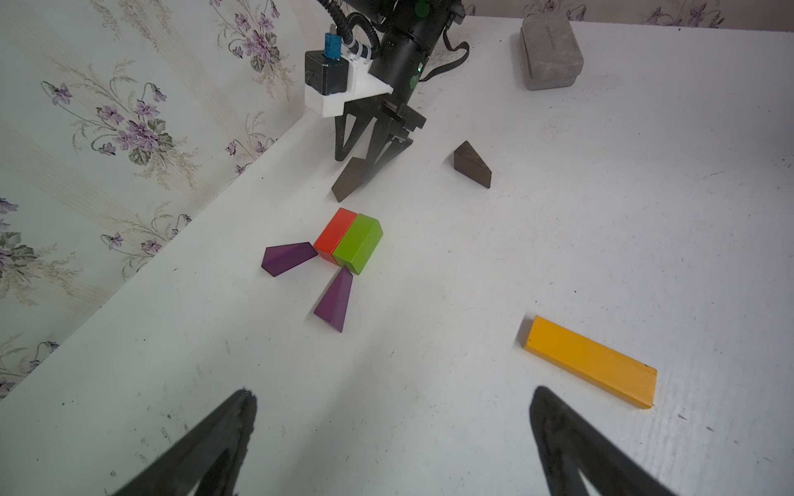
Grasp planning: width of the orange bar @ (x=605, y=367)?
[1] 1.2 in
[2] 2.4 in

1

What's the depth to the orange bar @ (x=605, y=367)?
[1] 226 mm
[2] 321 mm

1

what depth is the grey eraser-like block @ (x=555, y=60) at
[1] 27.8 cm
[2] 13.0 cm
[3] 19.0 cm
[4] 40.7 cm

4

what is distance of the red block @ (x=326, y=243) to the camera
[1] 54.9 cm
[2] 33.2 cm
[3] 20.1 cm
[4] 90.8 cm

2

